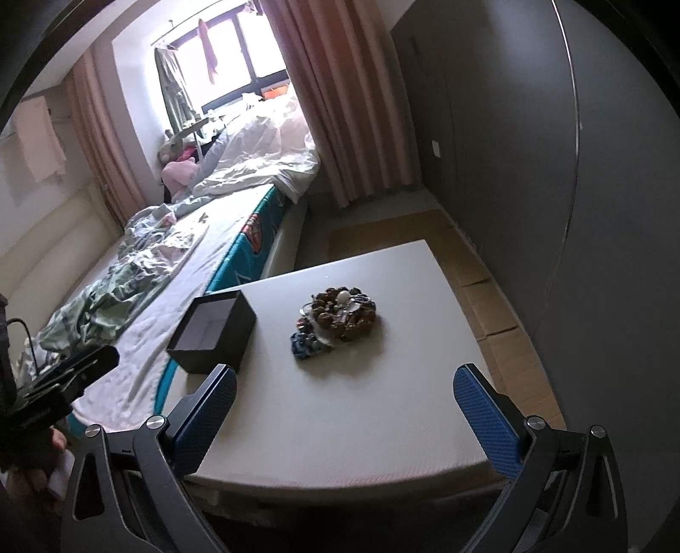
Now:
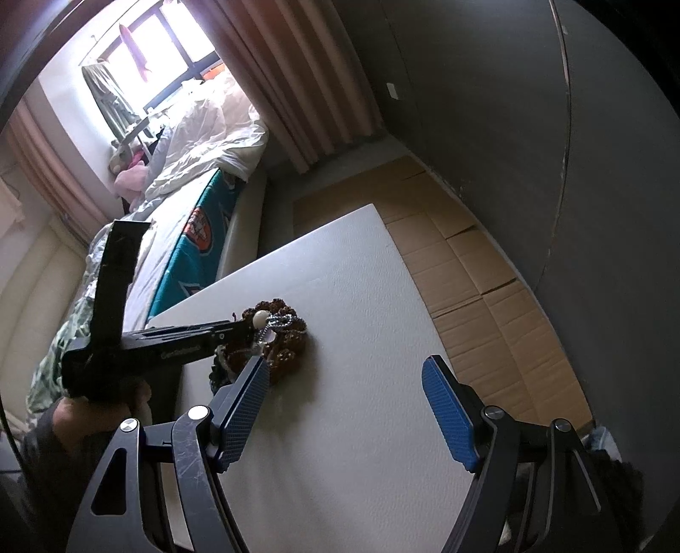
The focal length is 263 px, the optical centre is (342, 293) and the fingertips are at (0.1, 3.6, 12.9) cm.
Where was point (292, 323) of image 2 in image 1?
[369, 303]
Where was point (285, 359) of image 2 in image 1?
[366, 324]
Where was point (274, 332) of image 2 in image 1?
[358, 304]
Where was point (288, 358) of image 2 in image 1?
[368, 324]
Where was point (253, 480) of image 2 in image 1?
[324, 407]
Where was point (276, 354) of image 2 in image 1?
[356, 320]
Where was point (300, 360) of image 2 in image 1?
[371, 329]
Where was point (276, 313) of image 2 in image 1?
[356, 295]
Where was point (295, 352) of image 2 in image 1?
[371, 322]
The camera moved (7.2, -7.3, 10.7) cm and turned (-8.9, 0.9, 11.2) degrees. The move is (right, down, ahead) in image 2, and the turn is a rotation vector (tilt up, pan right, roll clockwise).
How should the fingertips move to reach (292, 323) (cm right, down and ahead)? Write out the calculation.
Same point in image 1: (369, 303)
Lens distortion: small
Without the rotation = (369, 303) rotated by (8.9, -0.9, -11.2) degrees = (362, 257)
Shift in x = 362 - 292 = 70 px
Pixels from centre = 362 - 342 = 20 px
Depth = (focal length × move right - pixels from centre × move ahead) / shift = (263 × 7.2 - 20 × 10.7) / 70 = (1893.6 - 214) / 70 = 1679.6 / 70 = 24.0 cm
Right of the camera ≈ -4.7 cm
Down from the camera ≈ 2.9 cm
Offset = (right, down, depth) - fingertips = (-4.7, 2.9, 24.0) - (0.1, 3.6, 12.9) = (-4.8, -0.7, 11.1) cm
If I closed now, would that point be between the fingertips? no
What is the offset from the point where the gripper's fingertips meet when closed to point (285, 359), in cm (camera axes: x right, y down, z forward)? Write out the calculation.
Same point in image 1: (366, 324)
Lens distortion: small
Without the rotation = (366, 324) rotated by (8.9, -0.9, -11.2) degrees = (363, 278)
Shift in y = 278 - 359 = -81 px
Pixels from centre = 278 - 293 = -15 px
Depth = (focal length × move down - pixels from centre × move ahead) / shift = (263 × (-7.3) - (-15) × 10.7) / (-81) = (-1919.9 - (-160.5)) / (-81) = -1759.4 / (-81) = 21.7 cm
Right of the camera ≈ -4.9 cm
Down from the camera ≈ 5.7 cm
Offset = (right, down, depth) - fingertips = (-4.9, 5.7, 21.7) - (0.1, 3.6, 12.9) = (-5.0, 2.1, 8.8) cm
If I closed now, would that point be between the fingertips? no
